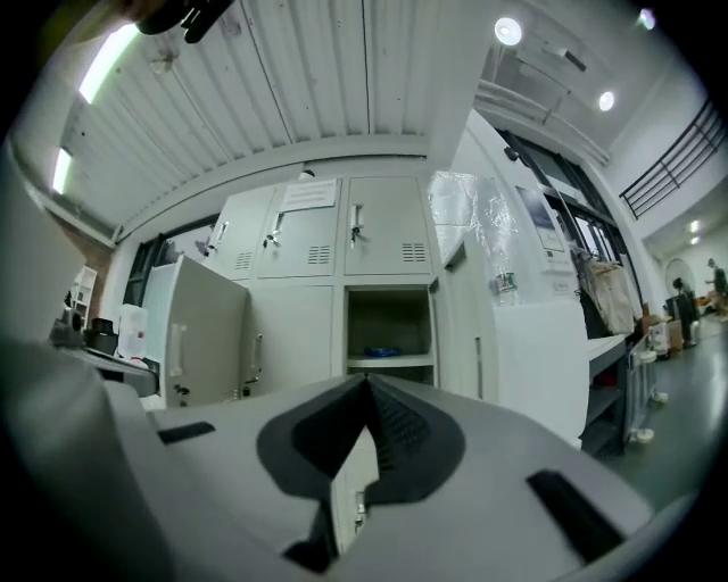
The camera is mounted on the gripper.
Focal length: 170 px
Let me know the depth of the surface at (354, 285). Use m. 0.481 m
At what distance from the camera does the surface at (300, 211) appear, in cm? 56.9 cm
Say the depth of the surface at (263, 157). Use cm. 126.4 cm
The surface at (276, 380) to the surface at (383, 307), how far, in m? 0.570 m
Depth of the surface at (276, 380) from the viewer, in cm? 41.2 cm
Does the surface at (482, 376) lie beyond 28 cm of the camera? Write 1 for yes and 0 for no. 0
